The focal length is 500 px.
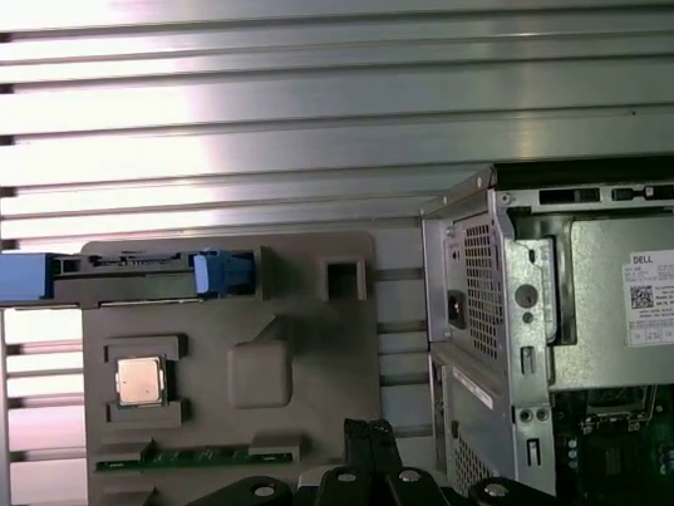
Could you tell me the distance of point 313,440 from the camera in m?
0.365

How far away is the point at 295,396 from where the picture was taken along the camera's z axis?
36.6 centimetres

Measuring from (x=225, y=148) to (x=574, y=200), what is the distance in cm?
25.5

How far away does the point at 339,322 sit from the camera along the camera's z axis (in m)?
0.369

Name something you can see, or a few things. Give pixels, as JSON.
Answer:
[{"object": "grey fixture", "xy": [300, 367]}]

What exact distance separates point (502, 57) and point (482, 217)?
0.583ft

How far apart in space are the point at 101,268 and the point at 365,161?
0.709 ft

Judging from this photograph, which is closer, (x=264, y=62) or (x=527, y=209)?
(x=527, y=209)

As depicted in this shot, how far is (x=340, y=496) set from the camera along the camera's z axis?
0.330 feet

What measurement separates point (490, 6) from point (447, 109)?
88 mm

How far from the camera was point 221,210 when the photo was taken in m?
0.375

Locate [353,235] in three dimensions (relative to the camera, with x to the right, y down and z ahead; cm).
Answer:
(1.2, -1.3, 37.2)

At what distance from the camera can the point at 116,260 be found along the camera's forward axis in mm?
222

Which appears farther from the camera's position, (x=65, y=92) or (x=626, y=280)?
(x=65, y=92)

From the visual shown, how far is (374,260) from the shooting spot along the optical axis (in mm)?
376

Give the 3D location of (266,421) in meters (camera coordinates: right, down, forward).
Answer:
(-0.051, 0.123, 0.365)

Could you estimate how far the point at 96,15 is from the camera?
37.6 centimetres

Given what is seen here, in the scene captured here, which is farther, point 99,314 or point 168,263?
point 99,314
